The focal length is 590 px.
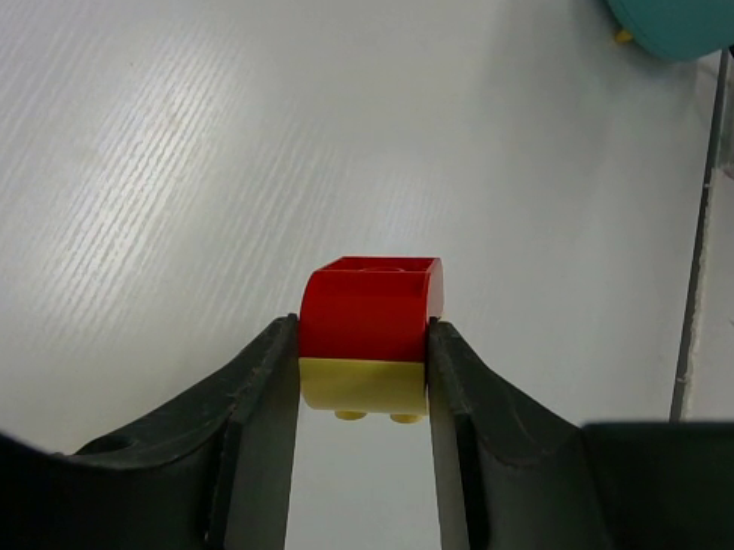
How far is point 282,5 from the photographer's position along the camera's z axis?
30.7 centimetres

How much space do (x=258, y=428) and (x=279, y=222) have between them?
200mm

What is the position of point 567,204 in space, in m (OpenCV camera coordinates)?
(0.134, -0.047, 0.387)

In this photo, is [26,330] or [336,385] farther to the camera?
[26,330]

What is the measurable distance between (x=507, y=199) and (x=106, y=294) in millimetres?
232

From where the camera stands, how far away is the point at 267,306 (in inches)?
11.09

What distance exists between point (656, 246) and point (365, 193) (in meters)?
0.242

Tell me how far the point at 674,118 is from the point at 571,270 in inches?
7.29

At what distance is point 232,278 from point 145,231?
0.141 feet

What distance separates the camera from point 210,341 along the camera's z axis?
267 millimetres

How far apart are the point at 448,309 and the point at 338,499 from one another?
11.5 centimetres

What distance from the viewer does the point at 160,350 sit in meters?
0.257

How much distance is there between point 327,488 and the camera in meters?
0.283

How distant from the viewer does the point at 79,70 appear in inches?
10.10

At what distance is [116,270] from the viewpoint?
0.253m

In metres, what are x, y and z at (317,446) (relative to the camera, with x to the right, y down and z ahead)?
(-0.023, 0.082, 0.284)

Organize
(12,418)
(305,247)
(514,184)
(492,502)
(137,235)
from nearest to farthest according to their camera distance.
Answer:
(492,502), (12,418), (137,235), (305,247), (514,184)

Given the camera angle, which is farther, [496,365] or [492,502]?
[496,365]

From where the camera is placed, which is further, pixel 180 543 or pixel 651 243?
pixel 651 243

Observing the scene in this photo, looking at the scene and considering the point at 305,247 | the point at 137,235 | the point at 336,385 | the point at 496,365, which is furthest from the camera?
the point at 496,365

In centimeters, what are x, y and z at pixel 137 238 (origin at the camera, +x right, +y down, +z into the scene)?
(-9.9, -1.6, 25.9)

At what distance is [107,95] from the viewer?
0.261m

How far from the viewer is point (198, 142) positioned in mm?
277
